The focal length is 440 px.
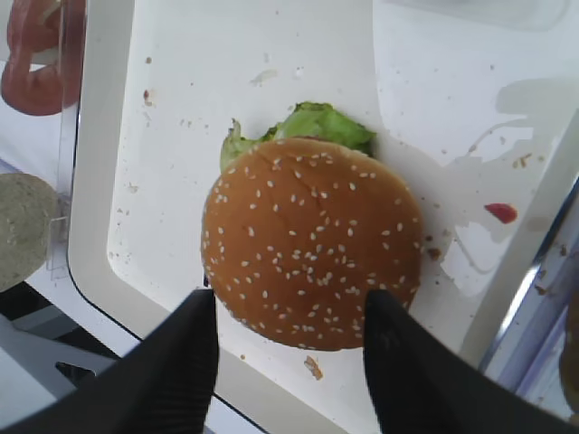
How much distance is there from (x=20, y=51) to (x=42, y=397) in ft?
1.07

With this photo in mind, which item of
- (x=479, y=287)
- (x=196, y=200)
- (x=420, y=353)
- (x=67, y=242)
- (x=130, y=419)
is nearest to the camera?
(x=130, y=419)

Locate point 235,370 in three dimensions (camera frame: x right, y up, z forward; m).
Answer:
(-0.011, -0.033, 0.089)

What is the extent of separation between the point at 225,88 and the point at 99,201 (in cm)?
12.5

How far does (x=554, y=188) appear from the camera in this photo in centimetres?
17.0

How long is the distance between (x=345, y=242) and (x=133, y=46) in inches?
7.43

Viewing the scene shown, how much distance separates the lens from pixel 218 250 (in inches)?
6.86

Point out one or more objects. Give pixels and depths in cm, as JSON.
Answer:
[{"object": "pale green crinkly lettuce leaf", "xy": [308, 122], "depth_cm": 19.6}]

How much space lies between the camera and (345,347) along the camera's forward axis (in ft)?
0.29

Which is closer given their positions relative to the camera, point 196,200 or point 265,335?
point 265,335

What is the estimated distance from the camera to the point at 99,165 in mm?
284

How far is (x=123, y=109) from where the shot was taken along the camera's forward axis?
10.93 inches

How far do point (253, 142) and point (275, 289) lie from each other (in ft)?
0.24

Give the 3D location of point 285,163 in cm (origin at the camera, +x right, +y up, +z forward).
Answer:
(-0.2, 1.5, 16.4)

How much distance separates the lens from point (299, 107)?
20.6cm

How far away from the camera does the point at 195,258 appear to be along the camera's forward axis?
27.2 centimetres

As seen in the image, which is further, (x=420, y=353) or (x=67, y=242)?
(x=67, y=242)

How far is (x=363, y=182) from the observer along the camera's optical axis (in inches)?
6.32
